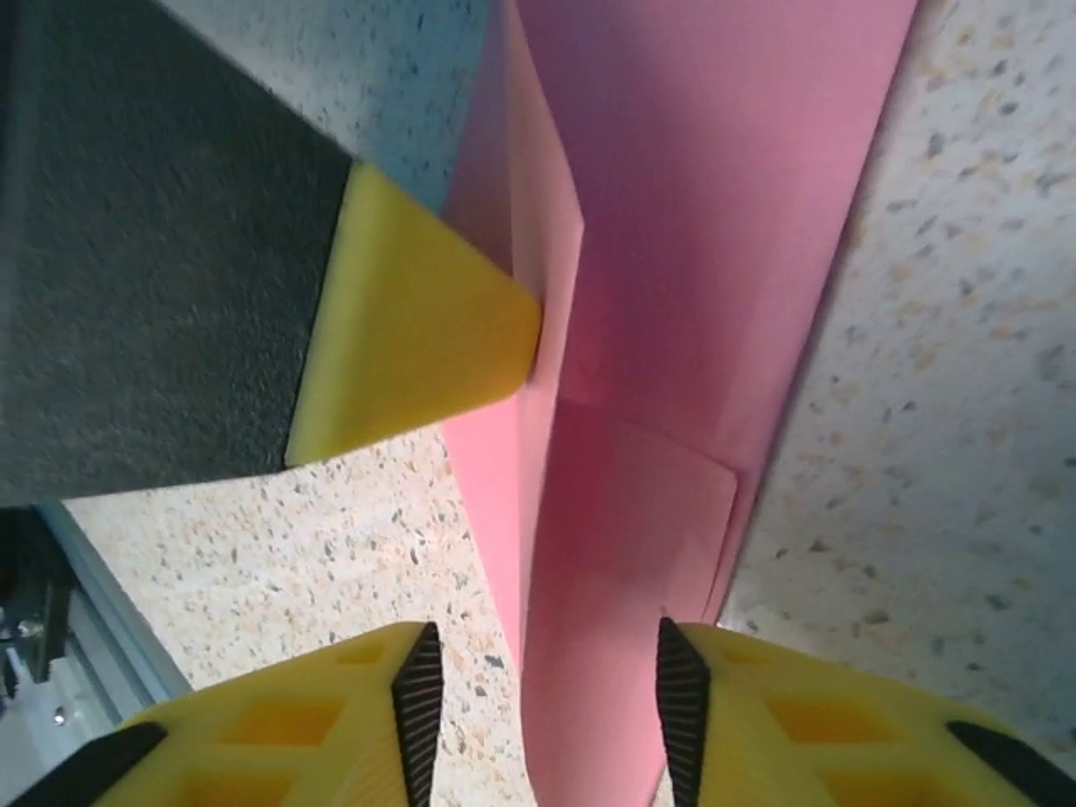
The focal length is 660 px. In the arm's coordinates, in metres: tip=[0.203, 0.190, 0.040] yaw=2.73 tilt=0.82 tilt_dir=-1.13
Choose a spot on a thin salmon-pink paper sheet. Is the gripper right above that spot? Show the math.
Thin salmon-pink paper sheet: pixel (703, 126)
Going straight down, the gripper lands at: (666, 607)
Gap right in the picture: about 0.010 m
Gap up in the picture: about 0.085 m
Picture right, in the arm's axes = (cos(yaw), sin(yaw)) = (cos(2.73), sin(2.73)) = (-0.916, 0.400)
Picture up, in the arm's axes = (-sin(yaw), cos(yaw)) = (-0.400, -0.916)
Move = gap right * picture right + gap up * picture up = 0.010 * (-0.916, 0.400) + 0.085 * (-0.400, -0.916) = (-0.043, -0.074) m
Target = tip + move = (0.203, 0.190) + (-0.043, -0.074) = (0.160, 0.116) m
Length of the move = sqrt((-0.043)^2 + (-0.074)^2) = 0.086 m
Lined up (within 0.02 m)? 0.086 >= 0.02, so no
